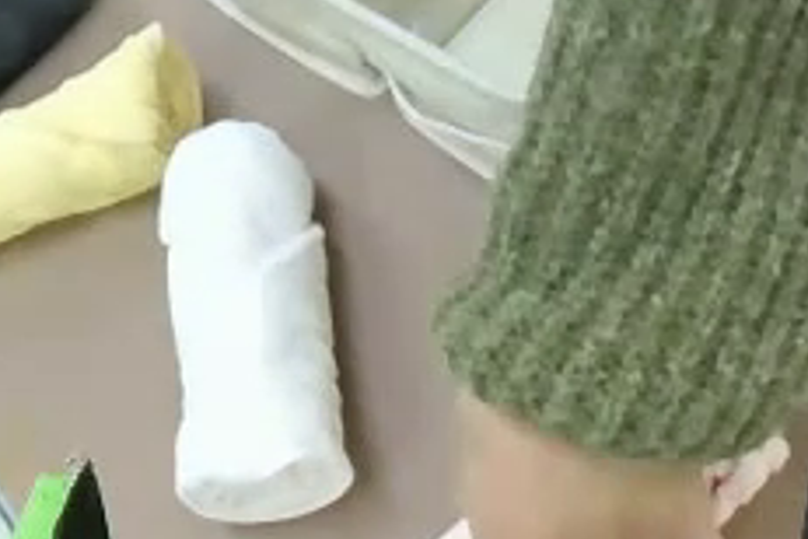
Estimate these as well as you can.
> Which lies at a shorter distance from the camera: the white roll at pixel (253, 313) or the yellow roll at pixel (82, 148)? Format: JSON
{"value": "white roll"}
> How wide is the white roll at pixel (253, 313), so I know how far to open the claw? [cm] Format: JSON
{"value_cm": 7.7}
